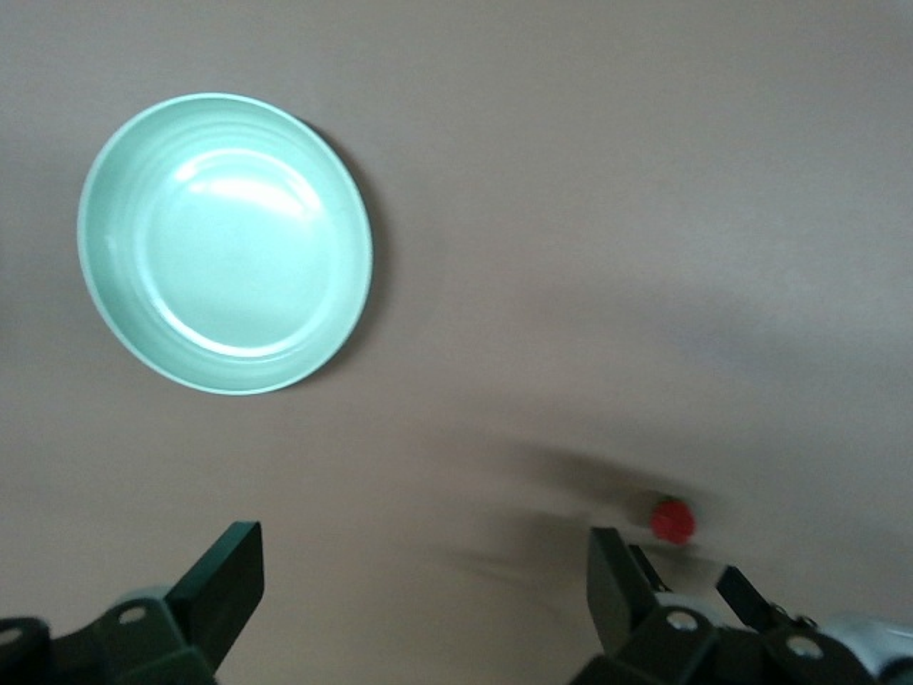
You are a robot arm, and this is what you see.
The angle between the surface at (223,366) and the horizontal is 27°.
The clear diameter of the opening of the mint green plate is 0.191m.
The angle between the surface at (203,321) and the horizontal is 2°.
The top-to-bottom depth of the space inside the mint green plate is 0.019m.
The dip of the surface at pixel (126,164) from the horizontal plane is 28°.
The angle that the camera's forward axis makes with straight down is 12°.
